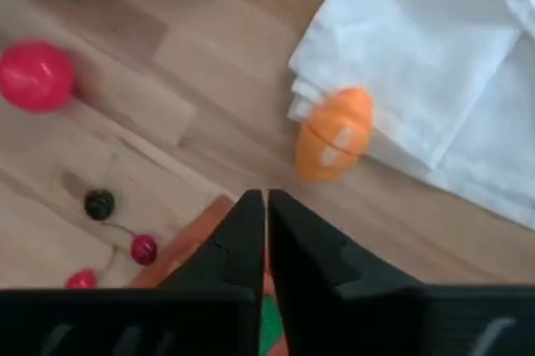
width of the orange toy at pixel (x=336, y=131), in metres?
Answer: That'd be about 0.046 m.
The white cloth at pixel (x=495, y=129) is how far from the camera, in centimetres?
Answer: The camera is 27.2 cm from the white cloth at pixel (x=495, y=129).
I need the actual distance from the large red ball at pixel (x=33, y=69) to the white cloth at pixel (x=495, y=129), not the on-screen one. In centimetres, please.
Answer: Straight line: 32.9 cm.
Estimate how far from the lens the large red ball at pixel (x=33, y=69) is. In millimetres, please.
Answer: The large red ball at pixel (x=33, y=69) sits about 281 mm away.
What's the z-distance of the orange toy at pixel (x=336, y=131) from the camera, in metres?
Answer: It's about 0.255 m away.
